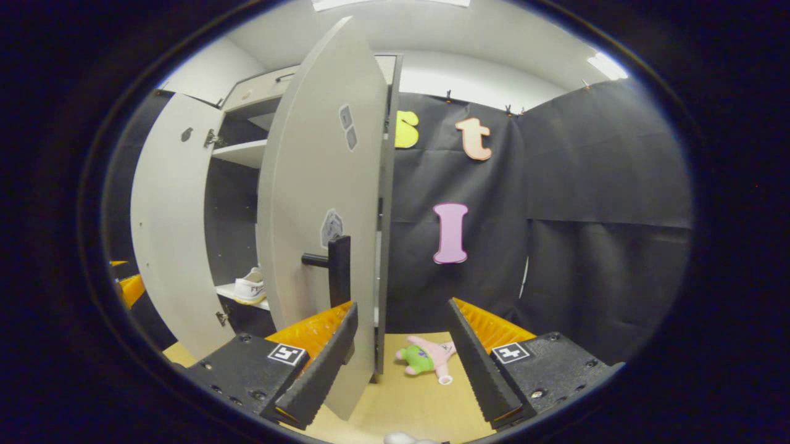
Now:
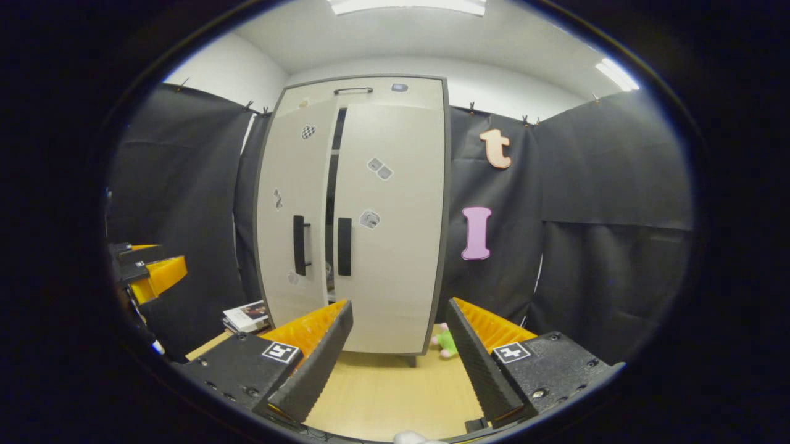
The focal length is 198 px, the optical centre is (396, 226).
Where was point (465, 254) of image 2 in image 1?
[438, 257]
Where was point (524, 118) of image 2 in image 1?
[508, 108]
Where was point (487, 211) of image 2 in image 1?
[463, 208]
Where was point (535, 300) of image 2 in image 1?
[520, 307]
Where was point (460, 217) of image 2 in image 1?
[431, 215]
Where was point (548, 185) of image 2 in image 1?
[535, 178]
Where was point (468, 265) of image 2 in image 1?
[440, 269]
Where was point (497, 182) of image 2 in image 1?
[476, 175]
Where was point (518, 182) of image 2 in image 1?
[499, 176]
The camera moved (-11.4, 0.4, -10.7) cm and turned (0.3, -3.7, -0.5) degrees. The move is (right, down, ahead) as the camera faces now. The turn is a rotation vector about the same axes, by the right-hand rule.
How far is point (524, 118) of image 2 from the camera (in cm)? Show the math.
In image 1: (508, 108)
Lens distortion: too large to triangulate
Depth by eye ~ 90.0 cm
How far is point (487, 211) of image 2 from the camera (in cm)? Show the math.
In image 1: (463, 208)
Lens distortion: small
With the camera's turn undone = (463, 208) rotated by (-0.3, 3.7, 0.5) degrees = (478, 209)
Disparity in x = 478 - 487 = -9 px, too small to triangulate
Depth by eye ~ 99.3 cm
